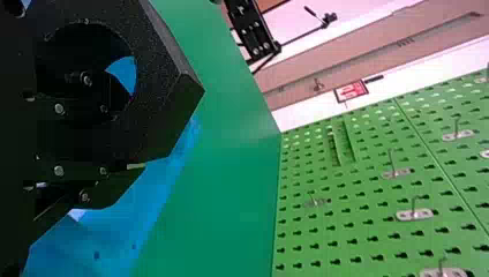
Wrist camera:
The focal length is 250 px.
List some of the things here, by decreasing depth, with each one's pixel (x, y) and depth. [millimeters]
red and white sign: [344, 94]; 1463 mm
green pegboard: [434, 110]; 867 mm
metal pegboard hook: [314, 202]; 796 mm
metal pegboard hook: [395, 173]; 738 mm
green pegboard: [366, 192]; 736 mm
metal pegboard hook: [467, 133]; 730 mm
metal pegboard hook: [413, 215]; 612 mm

